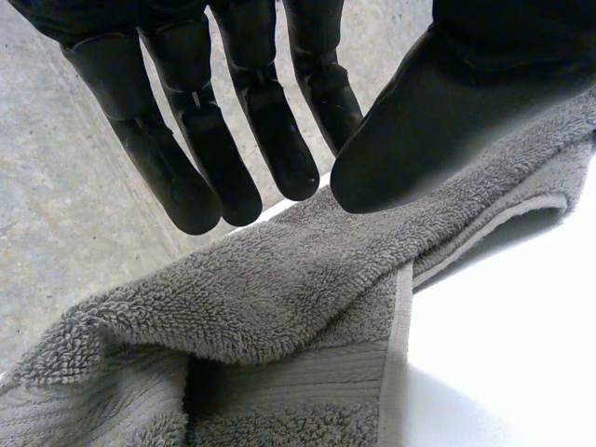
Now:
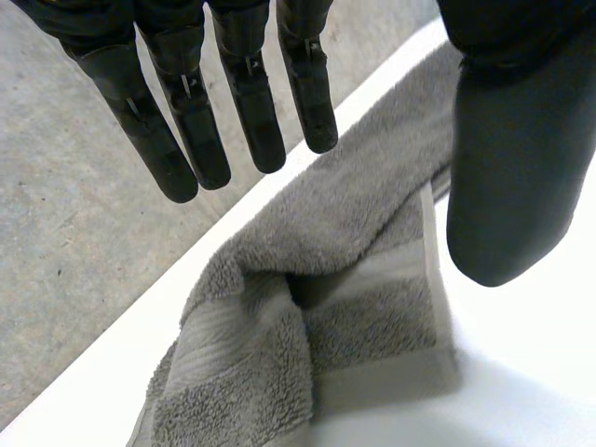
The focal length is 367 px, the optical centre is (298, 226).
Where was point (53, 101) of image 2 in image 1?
[25, 99]
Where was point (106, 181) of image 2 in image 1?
[61, 195]
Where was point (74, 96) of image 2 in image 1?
[51, 99]
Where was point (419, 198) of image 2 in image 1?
[394, 283]
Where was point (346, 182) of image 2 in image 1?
[309, 244]
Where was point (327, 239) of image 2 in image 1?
[257, 317]
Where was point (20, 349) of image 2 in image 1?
out of view
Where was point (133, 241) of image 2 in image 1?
[75, 268]
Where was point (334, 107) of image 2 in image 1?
hidden
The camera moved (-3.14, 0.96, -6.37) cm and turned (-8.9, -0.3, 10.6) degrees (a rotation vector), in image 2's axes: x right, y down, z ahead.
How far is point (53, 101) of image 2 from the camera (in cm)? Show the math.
Match in image 1: (25, 99)
Lens distortion: small
Without the rotation = (25, 99) rotated by (8.9, 0.3, -10.6) degrees = (-13, 89)
Disparity in x = -13 - 53 = -66 px
Pixels from centre = -13 - 298 = -311 px
Depth = (focal length * move right - pixels from centre * move ahead) / disparity = (367 * (-3.14) - (-311) * (-6.37)) / (-66) = (-1152.38 - 1981.07) / (-66) = -3133.45 / (-66) = 47.5 cm
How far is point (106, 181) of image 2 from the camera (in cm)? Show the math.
Match in image 1: (61, 195)
Lens distortion: small
Without the rotation = (61, 195) rotated by (8.9, 0.3, -10.6) degrees = (53, 182)
Disparity in x = 53 - 106 = -53 px
Pixels from centre = 53 - 298 = -245 px
Depth = (focal length * move right - pixels from centre * move ahead) / disparity = (367 * (-3.14) - (-245) * (-6.37)) / (-53) = (-1152.38 - 1560.65) / (-53) = -2713.03 / (-53) = 51.2 cm
